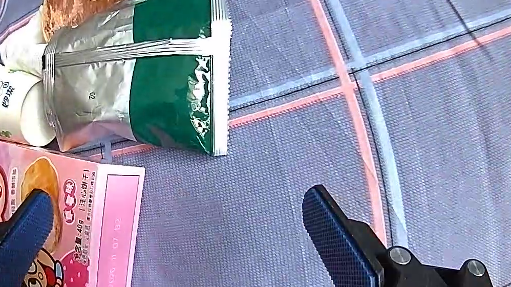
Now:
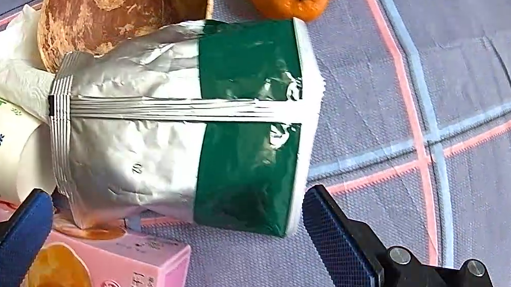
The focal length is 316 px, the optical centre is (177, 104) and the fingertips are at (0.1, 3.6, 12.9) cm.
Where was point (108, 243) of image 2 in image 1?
[74, 156]
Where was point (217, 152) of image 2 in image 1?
[144, 79]
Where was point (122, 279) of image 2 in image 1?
[76, 176]
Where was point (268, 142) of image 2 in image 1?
[182, 70]
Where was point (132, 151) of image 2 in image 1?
[90, 84]
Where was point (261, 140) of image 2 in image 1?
[177, 69]
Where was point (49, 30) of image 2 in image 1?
[50, 17]
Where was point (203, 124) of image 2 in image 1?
[134, 59]
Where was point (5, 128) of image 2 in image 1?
[16, 83]
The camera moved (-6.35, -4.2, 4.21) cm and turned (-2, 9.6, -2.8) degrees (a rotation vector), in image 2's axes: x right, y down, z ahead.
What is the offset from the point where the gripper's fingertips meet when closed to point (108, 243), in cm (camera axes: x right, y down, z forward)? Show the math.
Same point in image 1: (74, 156)
Lens distortion: too large to triangulate
Estimated depth ≈ 13.2 cm
Right of the camera ≈ -3.1 cm
Down from the camera ≈ 6.4 cm
From the fingertips = (right, down, depth) − fingertips = (-3.1, 6.4, 13.2) − (0.1, 3.6, 12.9) = (-3.2, 2.8, 0.3) cm
Between the fingers? no
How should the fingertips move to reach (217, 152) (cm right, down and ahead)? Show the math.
Same point in image 1: (144, 79)
Lens distortion: small
With the camera's turn undone = (144, 79) rotated by (2, -9.6, 2.8) degrees = (90, 64)
Shift in x = 90 − 217 = -127 px
Pixels from centre = 90 − 177 = -87 px
Depth = (focal length × move right − pixels from centre × move ahead) ÷ shift = (316 × (-6.35) − (-87) × 4.21) ÷ (-127) = (-2006.6 − (-366.27)) ÷ (-127) = -1640.33 ÷ (-127) = 12.9 cm
Right of the camera = (x − centre x) × depth ÷ focal length = (217 − 177) × 12.9 ÷ 316 = 1.6 cm
Down from the camera = (y − centre y) × depth ÷ focal length = (152 − 104) × 12.9 ÷ 316 = 2.0 cm
From the fingertips = (right, down, depth) − fingertips = (1.6, 2.0, 12.9) − (0.1, 3.6, 12.9) = (1.5, -1.6, 0.0) cm
Between the fingers? maybe
